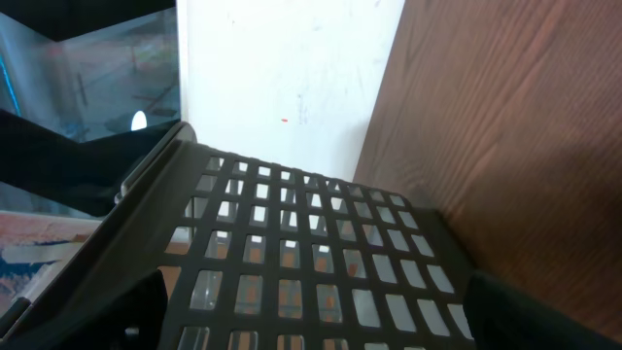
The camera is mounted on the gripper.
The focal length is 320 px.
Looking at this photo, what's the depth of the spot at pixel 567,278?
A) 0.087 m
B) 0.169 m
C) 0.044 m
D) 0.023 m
B)

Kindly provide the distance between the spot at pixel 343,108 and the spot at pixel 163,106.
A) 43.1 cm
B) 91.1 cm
A)

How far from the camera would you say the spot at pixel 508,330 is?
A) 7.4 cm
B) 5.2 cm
A)

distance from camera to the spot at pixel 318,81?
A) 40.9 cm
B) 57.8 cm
B)

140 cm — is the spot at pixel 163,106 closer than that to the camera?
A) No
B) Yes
B)

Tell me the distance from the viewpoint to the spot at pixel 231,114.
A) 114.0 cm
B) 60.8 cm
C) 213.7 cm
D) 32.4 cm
B)

